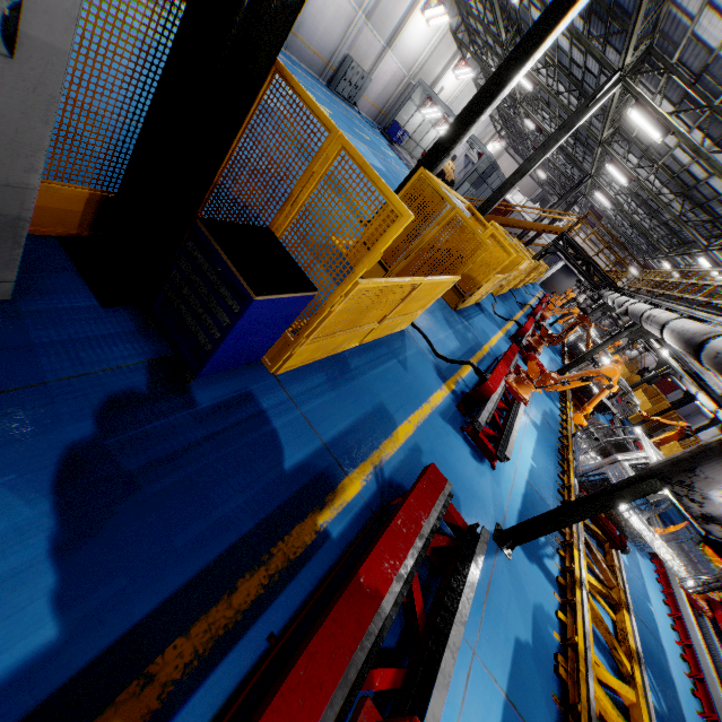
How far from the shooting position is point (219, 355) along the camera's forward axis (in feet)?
10.1

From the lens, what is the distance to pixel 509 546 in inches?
196

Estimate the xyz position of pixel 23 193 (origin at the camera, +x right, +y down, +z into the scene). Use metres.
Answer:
(-2.01, -0.99, 2.15)

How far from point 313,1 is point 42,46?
2500 centimetres

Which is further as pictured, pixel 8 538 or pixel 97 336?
pixel 97 336

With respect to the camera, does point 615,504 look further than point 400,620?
Yes

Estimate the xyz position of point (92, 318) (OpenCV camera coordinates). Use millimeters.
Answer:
(-2268, -361, 3045)

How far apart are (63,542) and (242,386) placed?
1.84 meters

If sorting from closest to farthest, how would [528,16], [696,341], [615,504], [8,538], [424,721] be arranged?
[8,538] < [424,721] < [615,504] < [696,341] < [528,16]

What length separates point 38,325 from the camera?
272 cm

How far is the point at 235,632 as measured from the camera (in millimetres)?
2374

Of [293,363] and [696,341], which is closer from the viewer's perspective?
[293,363]

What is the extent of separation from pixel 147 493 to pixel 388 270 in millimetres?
5973

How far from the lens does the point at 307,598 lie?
9.25ft

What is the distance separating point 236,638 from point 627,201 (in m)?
35.9

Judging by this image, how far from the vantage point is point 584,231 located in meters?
51.5

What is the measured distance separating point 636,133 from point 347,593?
24.5 meters

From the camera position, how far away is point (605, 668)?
4.77 metres

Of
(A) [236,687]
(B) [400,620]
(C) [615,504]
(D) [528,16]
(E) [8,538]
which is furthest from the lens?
(D) [528,16]

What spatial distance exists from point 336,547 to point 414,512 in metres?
0.77

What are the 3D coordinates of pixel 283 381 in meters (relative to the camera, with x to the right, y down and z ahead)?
(-0.89, 0.23, 4.12)

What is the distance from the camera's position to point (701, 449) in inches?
118

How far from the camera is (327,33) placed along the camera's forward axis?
2125cm
